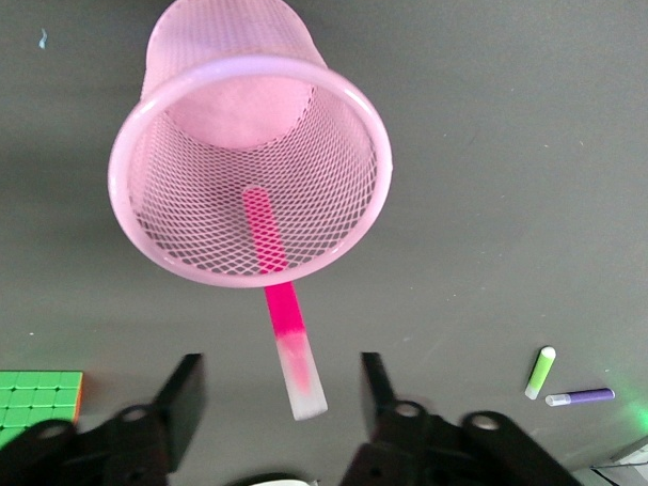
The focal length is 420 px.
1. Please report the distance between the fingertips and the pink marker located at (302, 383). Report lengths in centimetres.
0.8 centimetres.
